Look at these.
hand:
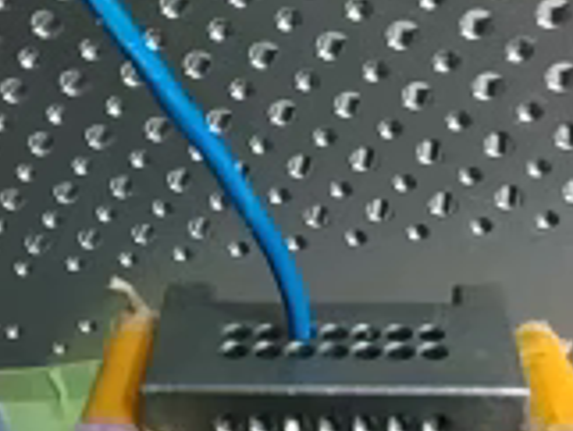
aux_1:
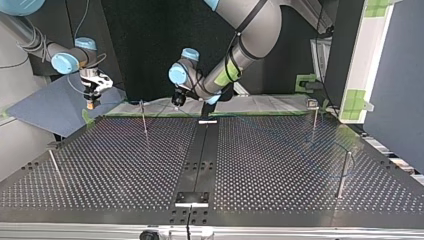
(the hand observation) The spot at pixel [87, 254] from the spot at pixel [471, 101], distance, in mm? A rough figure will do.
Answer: 144 mm
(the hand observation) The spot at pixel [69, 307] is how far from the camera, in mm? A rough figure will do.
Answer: 385 mm
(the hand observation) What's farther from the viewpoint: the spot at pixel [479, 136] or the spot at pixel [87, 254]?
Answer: The spot at pixel [87, 254]
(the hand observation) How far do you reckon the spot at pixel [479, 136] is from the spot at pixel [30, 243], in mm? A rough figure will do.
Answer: 160 mm
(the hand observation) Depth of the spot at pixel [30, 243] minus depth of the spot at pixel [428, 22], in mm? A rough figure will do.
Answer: 86 mm
